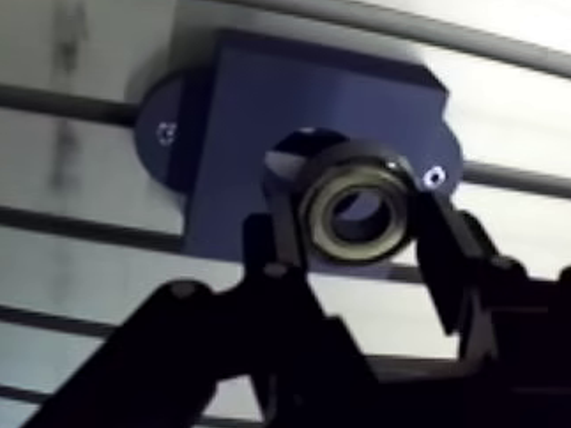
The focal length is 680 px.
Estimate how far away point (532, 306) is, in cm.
11.6
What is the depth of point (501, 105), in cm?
24.1
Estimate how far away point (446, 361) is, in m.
0.298
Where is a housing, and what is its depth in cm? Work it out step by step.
Position in the image: (308, 115)
Edges: (147, 173), (436, 78)
Apparent size = sqrt((436 - 147)**2 + (173 - 78)**2) = 304 px
Real size ~ 10.4 cm
Distance = focal length * real size / apparent size = 680 * 10.4 / 304 = 23.3 cm
